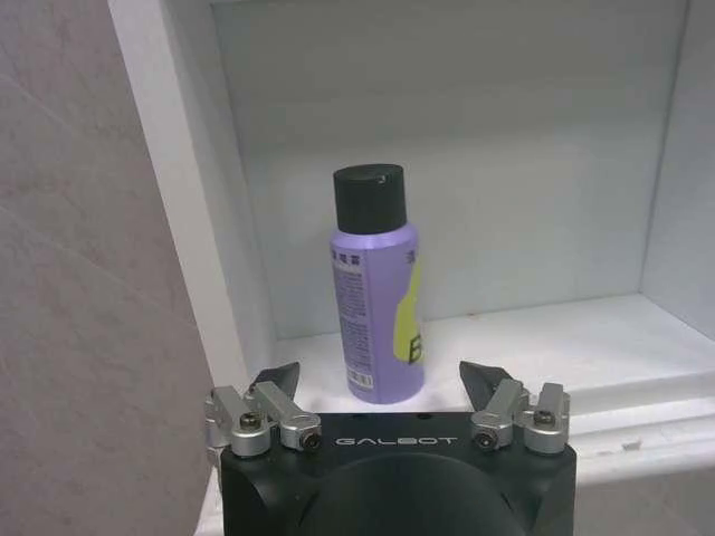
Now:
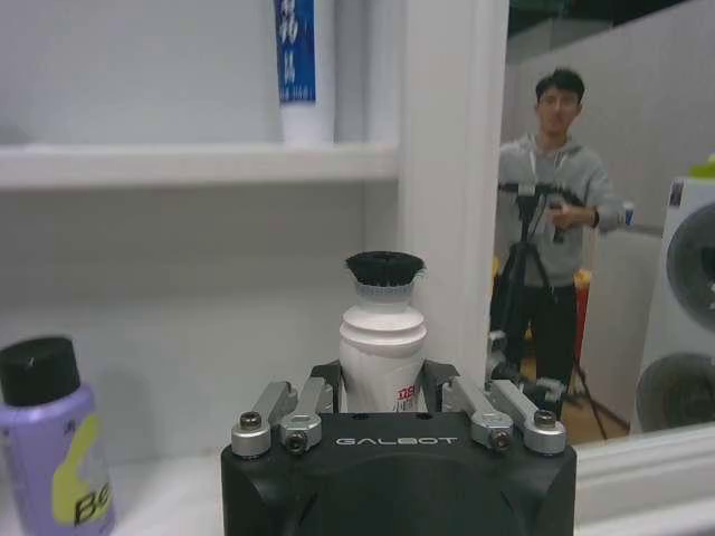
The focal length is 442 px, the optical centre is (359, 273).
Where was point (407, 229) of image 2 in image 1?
out of view
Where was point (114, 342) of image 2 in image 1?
hidden
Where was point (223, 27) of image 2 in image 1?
out of view
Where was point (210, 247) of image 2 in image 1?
[488, 75]
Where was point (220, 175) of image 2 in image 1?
out of view
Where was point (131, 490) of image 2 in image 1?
hidden
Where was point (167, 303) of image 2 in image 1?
[437, 146]
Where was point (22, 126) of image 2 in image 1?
out of view
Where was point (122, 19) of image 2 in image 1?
out of view
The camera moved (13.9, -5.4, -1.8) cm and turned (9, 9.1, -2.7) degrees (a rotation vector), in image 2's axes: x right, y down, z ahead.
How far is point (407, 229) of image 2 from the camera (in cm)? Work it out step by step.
Same point in image 1: out of view, so can't triangulate
Depth by eye ≈ 22.3 cm
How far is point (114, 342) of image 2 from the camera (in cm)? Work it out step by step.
Same point in image 1: hidden, so can't triangulate
Depth by eye ≈ 30.2 cm
